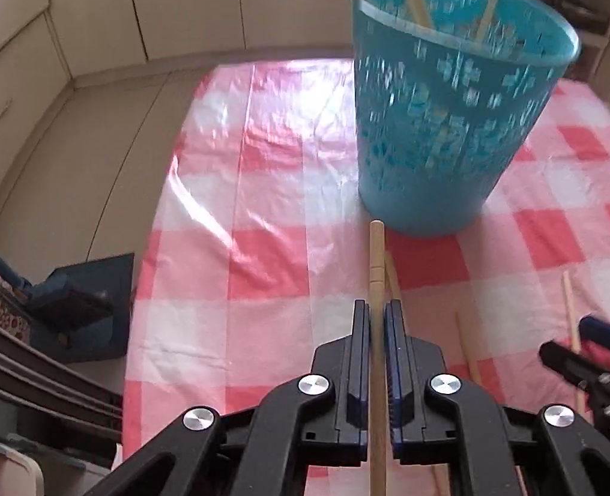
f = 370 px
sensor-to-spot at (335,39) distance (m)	1.060
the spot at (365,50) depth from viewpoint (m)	0.165
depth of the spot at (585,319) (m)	0.196
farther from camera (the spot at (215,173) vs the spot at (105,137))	spot at (105,137)
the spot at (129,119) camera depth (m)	1.062
